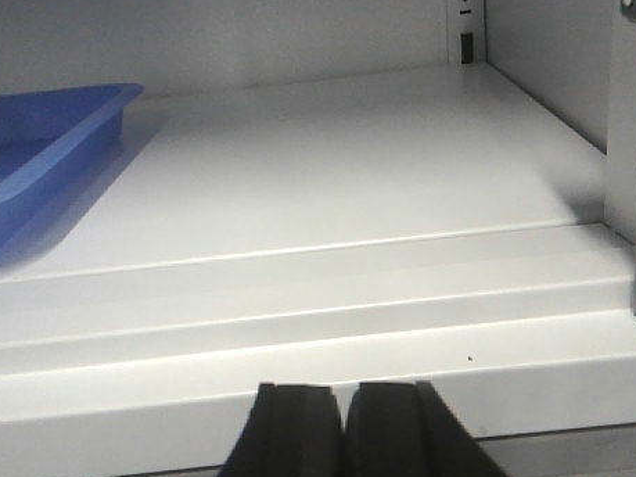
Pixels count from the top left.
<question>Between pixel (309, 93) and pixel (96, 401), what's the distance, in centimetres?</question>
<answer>36.7</answer>
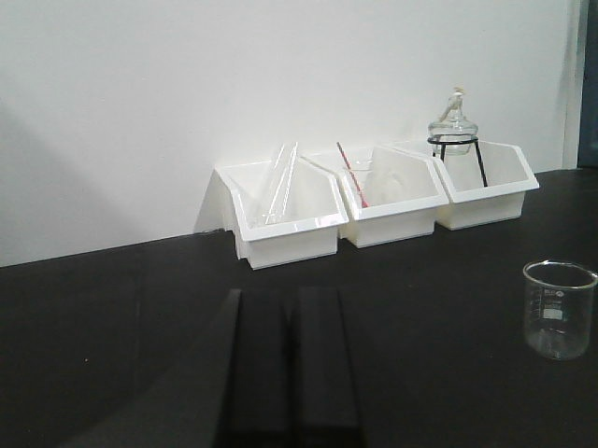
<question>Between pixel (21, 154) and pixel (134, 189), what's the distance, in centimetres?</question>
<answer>17.2</answer>
